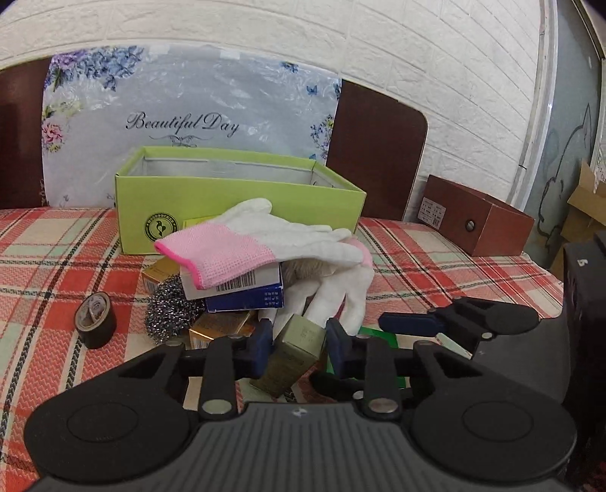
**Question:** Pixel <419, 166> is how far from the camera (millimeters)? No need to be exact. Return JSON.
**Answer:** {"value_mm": 520}

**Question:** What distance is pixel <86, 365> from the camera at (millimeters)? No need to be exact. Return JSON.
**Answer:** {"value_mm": 144}

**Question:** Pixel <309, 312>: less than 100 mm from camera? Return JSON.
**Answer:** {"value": false}

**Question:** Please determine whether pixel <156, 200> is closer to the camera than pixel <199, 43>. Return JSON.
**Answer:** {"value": true}

